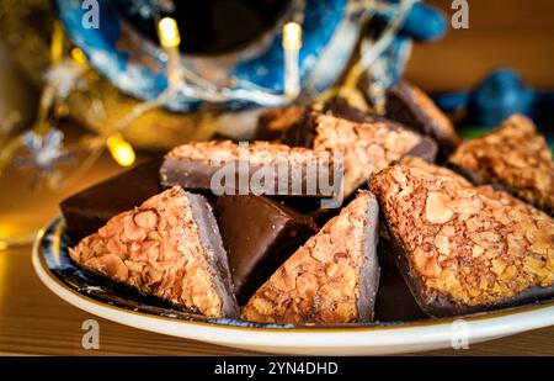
Relative to the camera, point (154, 183) sits at a depth of 321mm.
From where the picture was taken, the nut triangle pastry at (165, 253) is about 286mm away.
Going straight from the nut triangle pastry at (165, 253) to point (154, 183) covers 42mm.
From the viewpoint of this photo, point (164, 271) is 284mm away.
The depth of point (131, 291) is 292mm.
The image puts point (186, 232) at a depth of 286mm.
